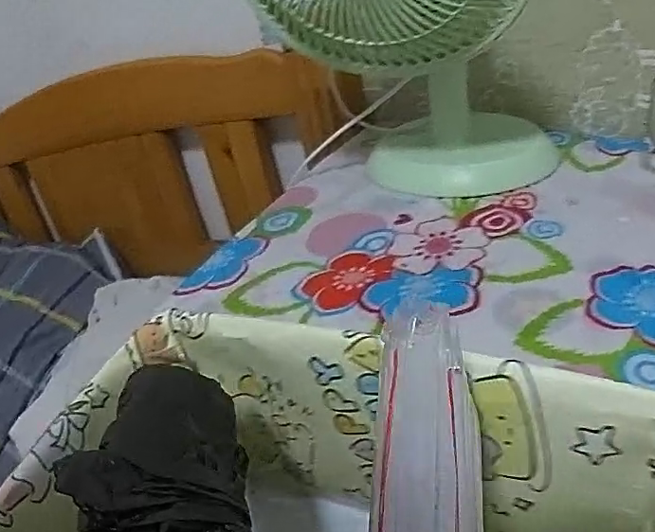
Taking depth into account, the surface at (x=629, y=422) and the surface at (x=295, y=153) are 65.6 centimeters apart.
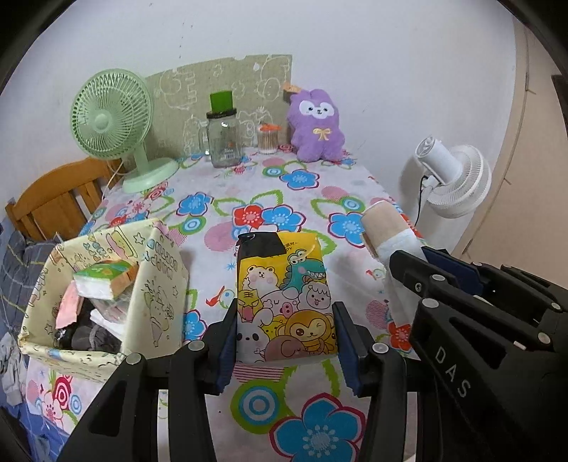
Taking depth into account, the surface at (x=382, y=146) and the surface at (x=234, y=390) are 78.6 centimeters apart.
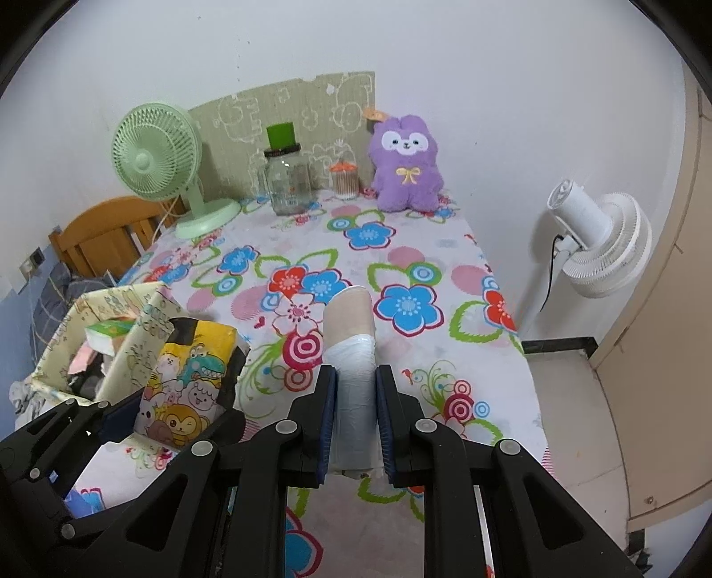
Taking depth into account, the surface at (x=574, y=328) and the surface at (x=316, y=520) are 126.5 centimeters apart.
